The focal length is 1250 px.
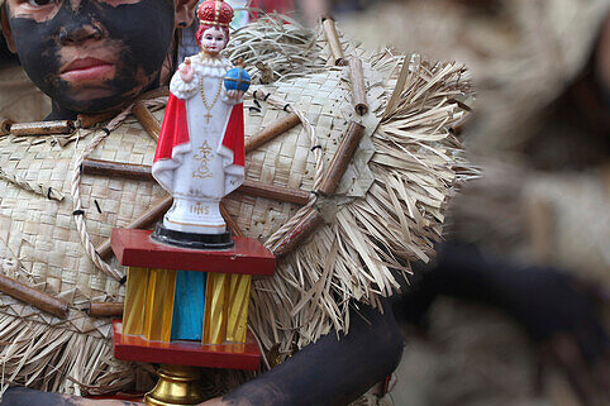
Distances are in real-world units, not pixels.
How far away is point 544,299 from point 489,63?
0.68 metres

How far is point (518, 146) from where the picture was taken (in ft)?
10.7

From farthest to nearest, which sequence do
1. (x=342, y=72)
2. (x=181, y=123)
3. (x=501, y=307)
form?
(x=501, y=307)
(x=342, y=72)
(x=181, y=123)

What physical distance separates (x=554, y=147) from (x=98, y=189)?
1.99 metres

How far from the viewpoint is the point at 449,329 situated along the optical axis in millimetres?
3161

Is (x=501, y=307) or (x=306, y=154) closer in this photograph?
(x=306, y=154)

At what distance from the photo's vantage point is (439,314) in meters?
3.19

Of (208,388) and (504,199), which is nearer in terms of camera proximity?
(208,388)

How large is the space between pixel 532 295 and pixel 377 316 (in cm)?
142

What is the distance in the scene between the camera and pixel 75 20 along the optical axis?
146 centimetres

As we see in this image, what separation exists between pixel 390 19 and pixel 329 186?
180 cm

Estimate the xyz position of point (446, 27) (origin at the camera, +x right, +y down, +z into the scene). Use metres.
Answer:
(0.36, -0.46, 3.29)

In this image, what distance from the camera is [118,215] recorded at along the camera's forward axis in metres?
1.51

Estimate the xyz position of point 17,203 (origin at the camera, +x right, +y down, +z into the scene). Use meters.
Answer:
(-0.35, 0.00, 1.52)

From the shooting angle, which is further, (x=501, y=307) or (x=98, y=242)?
(x=501, y=307)

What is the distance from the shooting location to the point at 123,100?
1.55 m

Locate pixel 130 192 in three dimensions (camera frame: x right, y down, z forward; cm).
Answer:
(-21, -1, 152)

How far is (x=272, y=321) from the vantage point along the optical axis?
150 cm

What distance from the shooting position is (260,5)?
191 centimetres

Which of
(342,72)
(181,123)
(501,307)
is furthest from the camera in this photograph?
(501,307)

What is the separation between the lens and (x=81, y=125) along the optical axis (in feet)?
5.18

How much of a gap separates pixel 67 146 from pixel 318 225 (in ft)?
1.09

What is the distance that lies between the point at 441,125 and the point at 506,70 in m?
1.71
